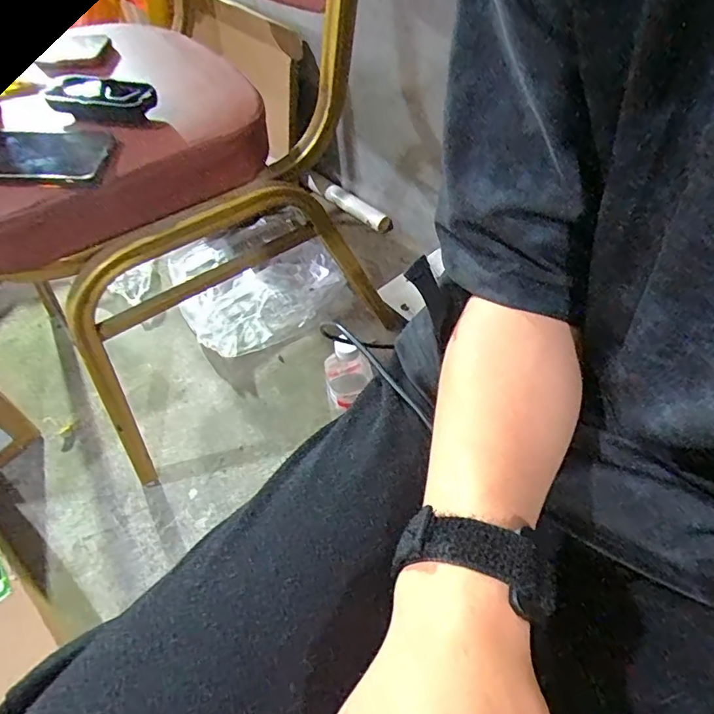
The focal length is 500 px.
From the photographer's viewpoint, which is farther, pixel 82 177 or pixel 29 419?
pixel 29 419

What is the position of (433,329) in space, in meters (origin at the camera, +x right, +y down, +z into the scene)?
(0.054, -0.020, 0.355)

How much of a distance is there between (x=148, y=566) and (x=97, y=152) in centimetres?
54.2

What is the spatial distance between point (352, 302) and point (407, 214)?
0.26 meters

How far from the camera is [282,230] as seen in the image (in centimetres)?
116.1

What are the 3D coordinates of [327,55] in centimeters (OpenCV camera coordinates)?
(-3.3, -33.1, 55.4)

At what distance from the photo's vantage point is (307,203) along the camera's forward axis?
2.161 ft

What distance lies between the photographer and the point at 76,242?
501 mm

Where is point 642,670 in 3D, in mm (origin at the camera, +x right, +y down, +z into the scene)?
(133, 146, 235)

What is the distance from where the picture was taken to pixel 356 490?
0.26 metres

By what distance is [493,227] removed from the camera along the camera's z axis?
29.7 cm

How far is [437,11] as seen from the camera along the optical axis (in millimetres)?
795

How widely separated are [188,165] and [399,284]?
55.3 centimetres

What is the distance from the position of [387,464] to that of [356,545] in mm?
50

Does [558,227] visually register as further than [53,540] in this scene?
No

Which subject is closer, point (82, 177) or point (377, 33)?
point (82, 177)

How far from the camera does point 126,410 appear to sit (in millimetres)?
650

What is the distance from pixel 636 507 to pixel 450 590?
15.1cm

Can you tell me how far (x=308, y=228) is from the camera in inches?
26.66

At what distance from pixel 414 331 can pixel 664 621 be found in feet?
0.73

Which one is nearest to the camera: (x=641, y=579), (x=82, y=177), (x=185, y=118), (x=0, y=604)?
(x=641, y=579)

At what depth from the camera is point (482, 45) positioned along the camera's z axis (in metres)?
0.27

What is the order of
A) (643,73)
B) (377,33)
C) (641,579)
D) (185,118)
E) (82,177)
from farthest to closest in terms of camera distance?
(377,33) → (185,118) → (82,177) → (641,579) → (643,73)
